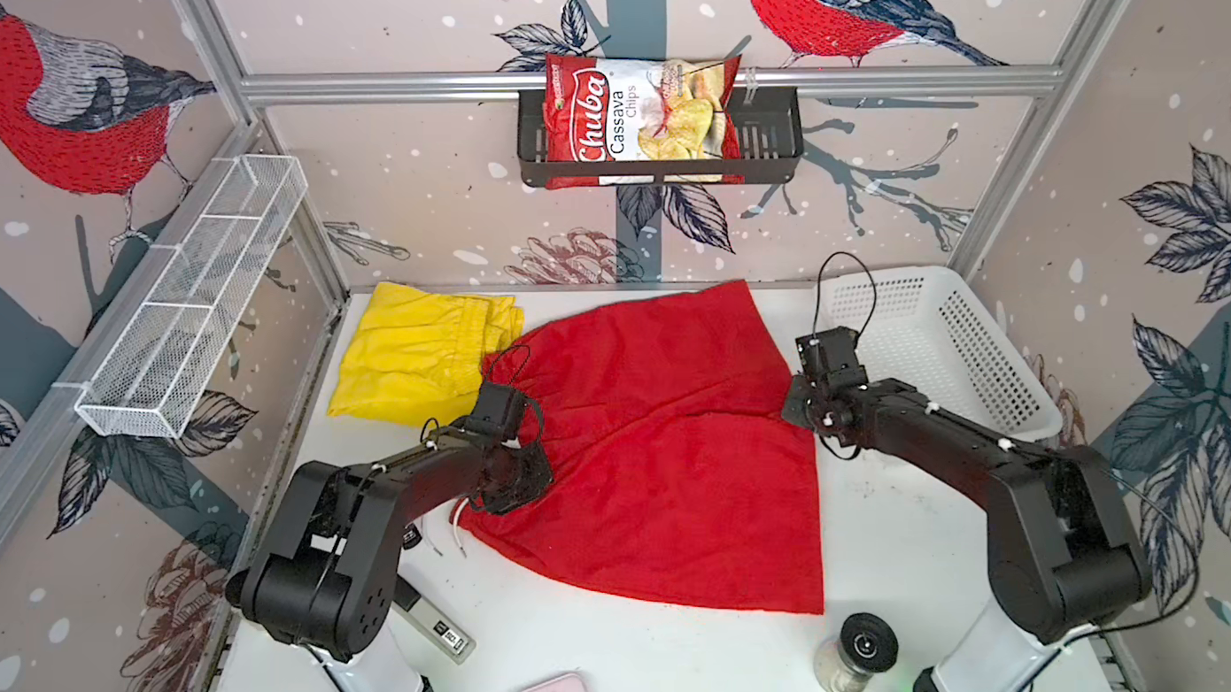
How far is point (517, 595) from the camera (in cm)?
86.8
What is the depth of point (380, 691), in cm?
58.1
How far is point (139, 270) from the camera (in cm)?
75.5
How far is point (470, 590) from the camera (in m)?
0.88
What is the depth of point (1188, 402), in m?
0.76
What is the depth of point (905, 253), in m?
1.25
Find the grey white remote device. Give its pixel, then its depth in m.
(427, 619), 0.805 m
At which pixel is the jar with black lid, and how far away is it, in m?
(863, 646), 0.713 m
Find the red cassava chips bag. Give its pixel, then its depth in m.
(614, 119), 0.914 m
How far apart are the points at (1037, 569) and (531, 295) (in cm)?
95.6
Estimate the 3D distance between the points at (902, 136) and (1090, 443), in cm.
54.5
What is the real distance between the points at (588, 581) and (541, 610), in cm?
7.1
